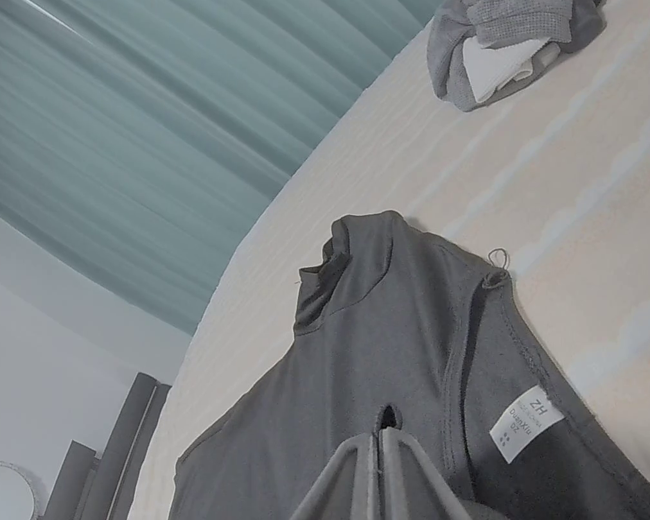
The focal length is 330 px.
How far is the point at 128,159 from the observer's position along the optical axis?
1.71 m

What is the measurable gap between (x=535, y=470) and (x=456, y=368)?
0.233 ft

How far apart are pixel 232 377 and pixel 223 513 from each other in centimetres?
26.0

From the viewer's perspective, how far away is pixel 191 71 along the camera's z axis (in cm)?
140.0

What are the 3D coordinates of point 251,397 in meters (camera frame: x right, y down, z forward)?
(-0.093, 0.168, 0.393)

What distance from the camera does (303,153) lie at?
1.63 metres

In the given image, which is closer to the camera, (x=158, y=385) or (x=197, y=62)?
(x=197, y=62)

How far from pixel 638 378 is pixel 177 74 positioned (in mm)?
1809

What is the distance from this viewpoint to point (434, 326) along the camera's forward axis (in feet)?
0.63

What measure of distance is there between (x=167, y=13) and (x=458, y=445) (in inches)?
70.30

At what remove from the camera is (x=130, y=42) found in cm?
130.8

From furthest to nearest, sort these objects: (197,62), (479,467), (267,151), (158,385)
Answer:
(158,385) → (267,151) → (197,62) → (479,467)

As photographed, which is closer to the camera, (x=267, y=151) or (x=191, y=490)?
(x=191, y=490)

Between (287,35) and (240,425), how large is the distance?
1.48 m

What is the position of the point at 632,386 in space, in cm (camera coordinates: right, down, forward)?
(11.8, 5.0, 9.2)

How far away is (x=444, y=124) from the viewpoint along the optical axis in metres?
0.37

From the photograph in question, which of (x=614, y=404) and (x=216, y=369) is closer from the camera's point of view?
(x=614, y=404)

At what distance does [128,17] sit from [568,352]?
1.91 m

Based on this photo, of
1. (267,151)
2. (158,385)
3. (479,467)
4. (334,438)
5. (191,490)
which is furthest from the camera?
(158,385)

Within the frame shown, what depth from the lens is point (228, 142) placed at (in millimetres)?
1625

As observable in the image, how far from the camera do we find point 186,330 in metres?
2.60

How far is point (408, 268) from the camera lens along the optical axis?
24.0 centimetres

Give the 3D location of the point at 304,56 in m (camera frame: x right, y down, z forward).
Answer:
(-0.107, -0.890, 1.339)
